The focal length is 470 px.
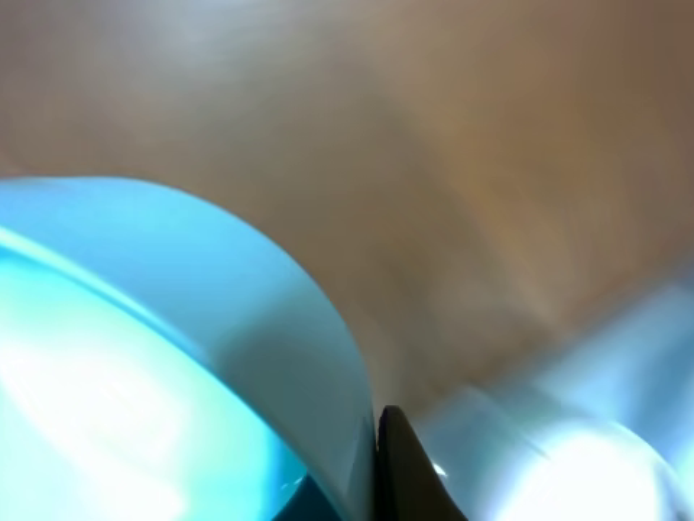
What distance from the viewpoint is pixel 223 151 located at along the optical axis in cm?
26.0

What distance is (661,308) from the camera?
30.5cm

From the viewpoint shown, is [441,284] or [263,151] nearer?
[263,151]

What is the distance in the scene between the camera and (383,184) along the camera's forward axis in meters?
0.27

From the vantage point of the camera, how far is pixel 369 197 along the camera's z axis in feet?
0.90

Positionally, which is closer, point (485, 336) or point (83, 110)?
point (83, 110)

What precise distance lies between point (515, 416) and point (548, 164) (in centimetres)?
16.6

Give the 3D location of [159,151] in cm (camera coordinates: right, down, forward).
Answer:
(-9.9, -5.8, 25.6)

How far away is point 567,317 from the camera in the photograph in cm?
30.2

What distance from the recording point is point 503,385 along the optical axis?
309mm

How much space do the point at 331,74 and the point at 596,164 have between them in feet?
0.56

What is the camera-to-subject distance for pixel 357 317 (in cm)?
28.8

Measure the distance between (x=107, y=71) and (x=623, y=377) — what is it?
365 millimetres

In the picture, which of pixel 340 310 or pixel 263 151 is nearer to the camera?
pixel 263 151

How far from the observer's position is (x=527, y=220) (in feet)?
0.94

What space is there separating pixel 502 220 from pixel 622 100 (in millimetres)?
103

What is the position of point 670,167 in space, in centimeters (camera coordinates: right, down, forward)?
(20.8, -6.0, 28.7)
